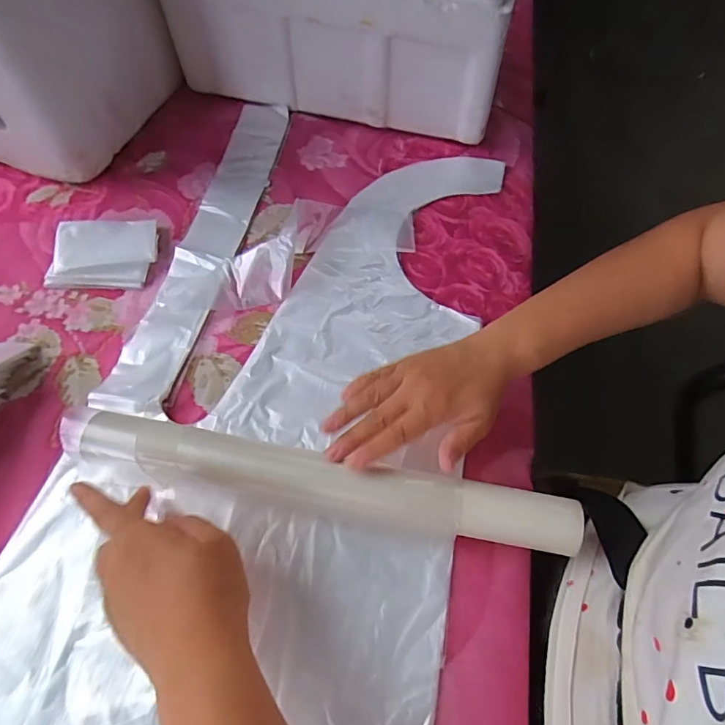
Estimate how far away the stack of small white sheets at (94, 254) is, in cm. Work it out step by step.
Opposite edges: (53, 252), (157, 252)
True span ~ 10.1 cm
Apparent span = 157 - 53 = 104 px
Focal length ~ 470 px
Distance from the camera = focal length * true span / apparent span = 470 * 10.1 / 104 = 45.6 cm
